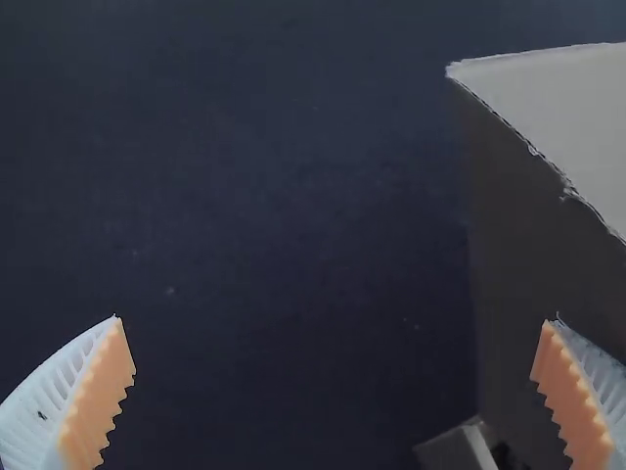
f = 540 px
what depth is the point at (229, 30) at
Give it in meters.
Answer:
0.397 m
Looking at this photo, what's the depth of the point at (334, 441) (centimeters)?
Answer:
26.4 cm
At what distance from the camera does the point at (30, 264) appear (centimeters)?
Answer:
29.0 cm
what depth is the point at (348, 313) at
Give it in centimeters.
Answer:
29.8 cm
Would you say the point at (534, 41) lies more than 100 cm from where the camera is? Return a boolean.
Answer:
false
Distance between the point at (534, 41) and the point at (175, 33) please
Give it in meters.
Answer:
0.317 m
